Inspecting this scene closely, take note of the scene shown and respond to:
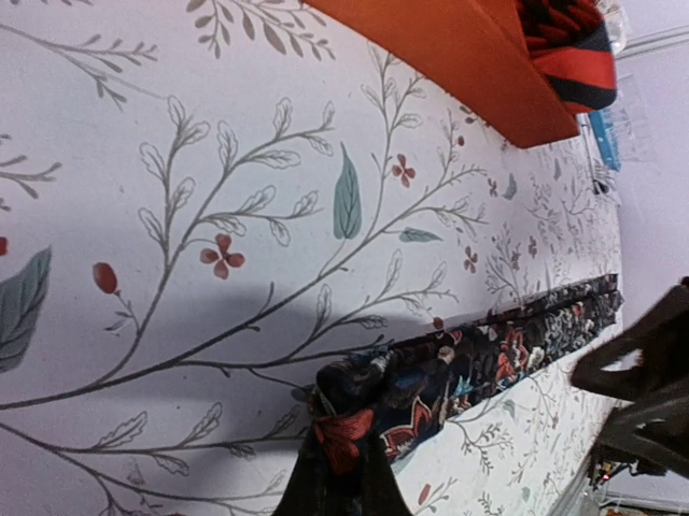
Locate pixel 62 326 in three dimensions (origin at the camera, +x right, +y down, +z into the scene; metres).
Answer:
(-0.066, 0.017, 0.069)

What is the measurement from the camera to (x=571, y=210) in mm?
325

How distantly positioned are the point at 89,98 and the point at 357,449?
11.0 cm

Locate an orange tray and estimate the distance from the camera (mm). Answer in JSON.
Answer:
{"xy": [453, 65], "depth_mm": 157}

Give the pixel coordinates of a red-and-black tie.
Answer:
(566, 43)

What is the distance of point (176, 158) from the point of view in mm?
91

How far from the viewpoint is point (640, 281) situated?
0.586 meters

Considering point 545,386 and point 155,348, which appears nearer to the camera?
point 155,348

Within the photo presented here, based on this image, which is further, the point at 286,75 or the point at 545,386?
the point at 545,386

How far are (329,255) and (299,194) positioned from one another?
23 millimetres

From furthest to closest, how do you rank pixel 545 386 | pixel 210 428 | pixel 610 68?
pixel 545 386
pixel 610 68
pixel 210 428

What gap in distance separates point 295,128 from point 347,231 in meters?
0.040

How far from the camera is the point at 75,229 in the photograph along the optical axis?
7.3 centimetres

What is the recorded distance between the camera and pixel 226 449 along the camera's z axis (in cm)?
9.3

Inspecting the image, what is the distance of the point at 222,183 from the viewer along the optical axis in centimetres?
10.0

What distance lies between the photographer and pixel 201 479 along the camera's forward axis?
0.284 ft

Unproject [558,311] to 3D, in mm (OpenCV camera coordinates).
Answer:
(150, 40, 222)

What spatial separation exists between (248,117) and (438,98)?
4.47 inches

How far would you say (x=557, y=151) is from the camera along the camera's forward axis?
0.315 metres
